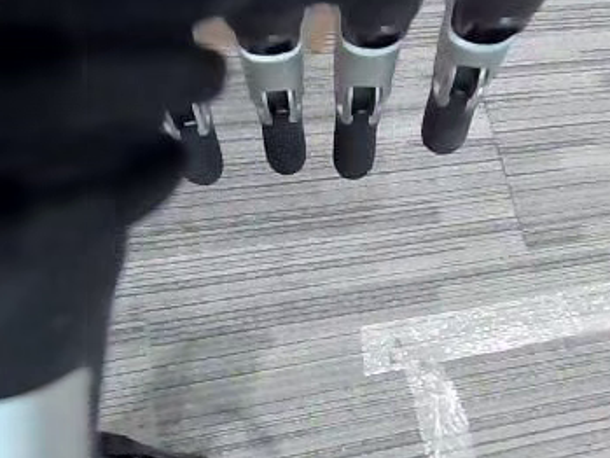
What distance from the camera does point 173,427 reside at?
521mm

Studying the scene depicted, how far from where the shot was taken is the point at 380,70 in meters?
0.173

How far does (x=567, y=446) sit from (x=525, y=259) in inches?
8.13

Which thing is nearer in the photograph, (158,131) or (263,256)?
(158,131)

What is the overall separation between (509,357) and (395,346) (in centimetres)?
12.8

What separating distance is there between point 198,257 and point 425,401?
28.4cm

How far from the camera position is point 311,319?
0.582 m

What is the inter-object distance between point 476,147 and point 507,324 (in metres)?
0.220

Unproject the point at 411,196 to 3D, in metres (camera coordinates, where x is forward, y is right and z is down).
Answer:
(0.653, 0.126, -0.037)

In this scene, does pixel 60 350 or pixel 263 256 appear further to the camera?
pixel 263 256

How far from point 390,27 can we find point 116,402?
49.8cm

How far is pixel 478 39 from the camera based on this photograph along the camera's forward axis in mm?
131

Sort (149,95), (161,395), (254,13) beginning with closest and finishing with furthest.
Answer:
(149,95), (254,13), (161,395)

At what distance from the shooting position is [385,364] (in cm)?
57.9

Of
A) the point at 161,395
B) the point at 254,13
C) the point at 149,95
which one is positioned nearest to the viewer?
the point at 149,95

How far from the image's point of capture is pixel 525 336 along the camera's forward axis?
0.614m

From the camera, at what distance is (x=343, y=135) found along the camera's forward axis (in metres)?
0.220

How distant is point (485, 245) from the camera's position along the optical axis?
25.38 inches

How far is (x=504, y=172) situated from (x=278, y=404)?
39.2 centimetres

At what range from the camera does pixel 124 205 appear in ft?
0.206

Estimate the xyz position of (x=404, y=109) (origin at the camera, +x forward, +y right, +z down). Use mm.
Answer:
(694, 123, -148)

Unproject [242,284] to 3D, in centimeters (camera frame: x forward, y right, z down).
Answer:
(58.1, -6.8, 6.0)

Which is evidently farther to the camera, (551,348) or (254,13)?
(551,348)
